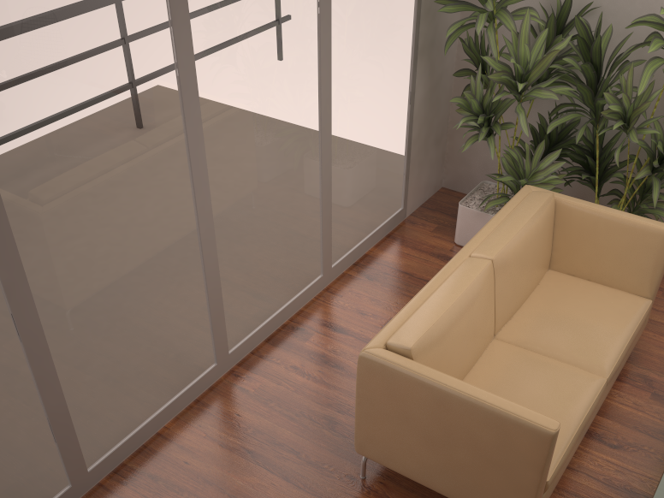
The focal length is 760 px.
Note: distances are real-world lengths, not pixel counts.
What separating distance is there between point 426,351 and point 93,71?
1684 mm

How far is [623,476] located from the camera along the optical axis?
355 cm

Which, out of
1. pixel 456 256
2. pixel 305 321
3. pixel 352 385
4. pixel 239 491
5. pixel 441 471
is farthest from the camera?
pixel 305 321

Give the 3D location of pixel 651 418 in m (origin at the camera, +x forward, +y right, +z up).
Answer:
(3.88, 1.68, -0.89)

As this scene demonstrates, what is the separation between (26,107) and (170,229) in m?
0.94

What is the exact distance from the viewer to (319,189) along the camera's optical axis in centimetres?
444

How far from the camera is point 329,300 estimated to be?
476 centimetres

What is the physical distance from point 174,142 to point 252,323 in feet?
4.27

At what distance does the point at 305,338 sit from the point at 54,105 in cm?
215

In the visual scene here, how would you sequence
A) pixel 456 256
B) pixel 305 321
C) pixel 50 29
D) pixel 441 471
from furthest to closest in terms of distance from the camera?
1. pixel 305 321
2. pixel 456 256
3. pixel 441 471
4. pixel 50 29

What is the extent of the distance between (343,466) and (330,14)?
7.47 feet

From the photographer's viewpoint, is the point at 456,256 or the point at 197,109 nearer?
the point at 197,109

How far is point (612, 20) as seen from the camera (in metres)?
4.79

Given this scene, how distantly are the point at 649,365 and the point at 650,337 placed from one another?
27cm

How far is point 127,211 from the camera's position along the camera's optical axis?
3.19 m

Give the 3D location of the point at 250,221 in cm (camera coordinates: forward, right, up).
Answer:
(395, -42, 14)

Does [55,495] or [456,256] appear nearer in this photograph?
[55,495]

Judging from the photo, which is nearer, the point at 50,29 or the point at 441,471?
the point at 50,29

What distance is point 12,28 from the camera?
8.32 feet

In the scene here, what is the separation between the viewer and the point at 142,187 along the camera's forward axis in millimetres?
3225

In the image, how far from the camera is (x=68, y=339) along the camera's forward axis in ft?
10.2

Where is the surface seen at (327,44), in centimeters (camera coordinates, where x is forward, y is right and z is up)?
(406, -2, 104)

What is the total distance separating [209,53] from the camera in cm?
334
